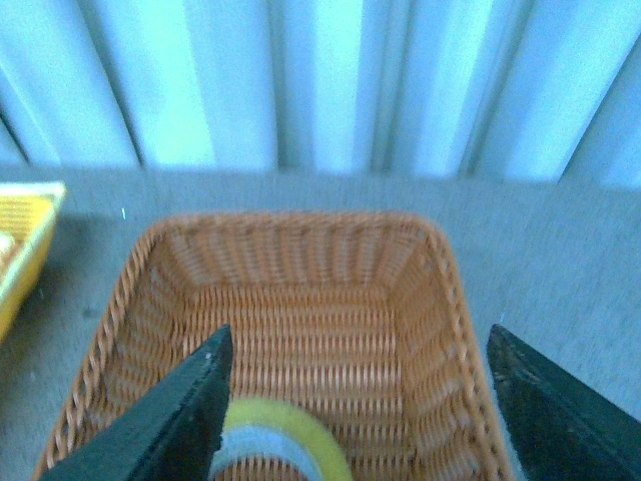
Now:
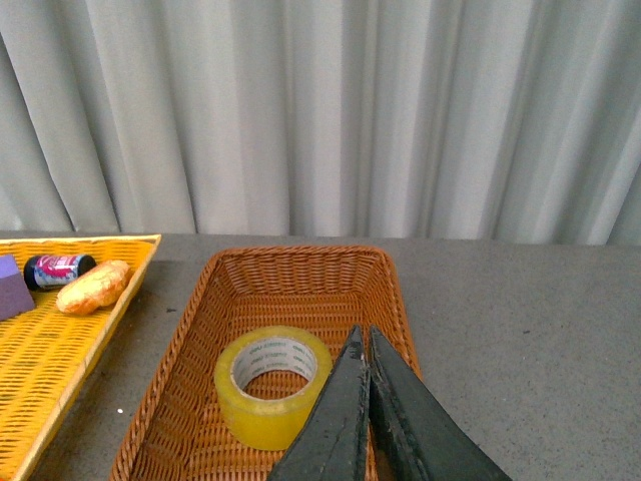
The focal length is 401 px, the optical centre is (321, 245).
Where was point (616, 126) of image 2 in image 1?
out of view
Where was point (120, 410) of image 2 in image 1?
out of view
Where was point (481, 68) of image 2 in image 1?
out of view
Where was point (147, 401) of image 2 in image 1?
out of view
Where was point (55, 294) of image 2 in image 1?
out of view
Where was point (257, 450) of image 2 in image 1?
out of view
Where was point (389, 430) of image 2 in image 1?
on the gripper
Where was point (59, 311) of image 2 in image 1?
out of view
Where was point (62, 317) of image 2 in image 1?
out of view
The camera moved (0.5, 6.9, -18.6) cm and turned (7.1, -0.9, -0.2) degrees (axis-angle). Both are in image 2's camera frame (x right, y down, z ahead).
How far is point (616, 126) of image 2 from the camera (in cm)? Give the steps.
Match in image 1: out of view, so can't triangulate
Depth by eye ≈ 60.9 cm
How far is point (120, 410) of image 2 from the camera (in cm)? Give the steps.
Match in image 1: out of view, so can't triangulate
Depth by eye ≈ 40.4 cm
